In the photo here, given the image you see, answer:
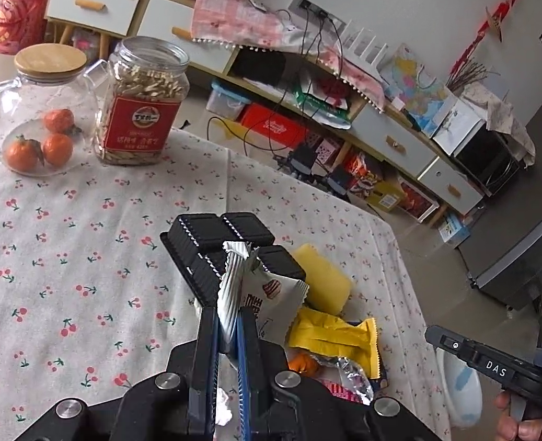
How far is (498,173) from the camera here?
4.740ft

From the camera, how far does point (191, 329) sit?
11.04 inches

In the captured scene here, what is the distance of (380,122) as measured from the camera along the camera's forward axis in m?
1.299

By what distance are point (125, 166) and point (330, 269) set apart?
0.295 m

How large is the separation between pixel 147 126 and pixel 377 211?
134.8 cm

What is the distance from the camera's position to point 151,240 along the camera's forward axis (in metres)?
0.322

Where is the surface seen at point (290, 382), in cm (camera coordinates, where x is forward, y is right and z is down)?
(7.2, 0.6, 3.9)

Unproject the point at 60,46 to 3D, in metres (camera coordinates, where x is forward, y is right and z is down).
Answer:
(0.264, -0.227, -0.202)

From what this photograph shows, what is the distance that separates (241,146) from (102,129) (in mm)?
884

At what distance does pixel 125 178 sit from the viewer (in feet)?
1.175

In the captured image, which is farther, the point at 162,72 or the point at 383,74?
the point at 383,74

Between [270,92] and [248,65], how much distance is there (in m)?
0.139

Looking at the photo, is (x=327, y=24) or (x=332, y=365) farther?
(x=327, y=24)

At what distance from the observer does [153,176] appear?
38.6 cm

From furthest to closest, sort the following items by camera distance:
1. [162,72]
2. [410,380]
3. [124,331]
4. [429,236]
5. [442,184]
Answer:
[429,236] → [442,184] → [410,380] → [162,72] → [124,331]

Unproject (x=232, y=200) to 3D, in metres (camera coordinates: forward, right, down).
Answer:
(0.437, -0.053, -0.027)

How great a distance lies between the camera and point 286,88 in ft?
4.091

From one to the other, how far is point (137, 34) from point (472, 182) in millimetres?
1742

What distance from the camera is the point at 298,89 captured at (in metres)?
1.260

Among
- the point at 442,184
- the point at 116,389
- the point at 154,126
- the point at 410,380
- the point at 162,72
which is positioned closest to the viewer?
the point at 116,389

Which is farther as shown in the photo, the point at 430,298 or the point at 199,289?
the point at 430,298

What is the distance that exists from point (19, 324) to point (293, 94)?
4.127 ft

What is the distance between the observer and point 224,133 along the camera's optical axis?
120.7 cm
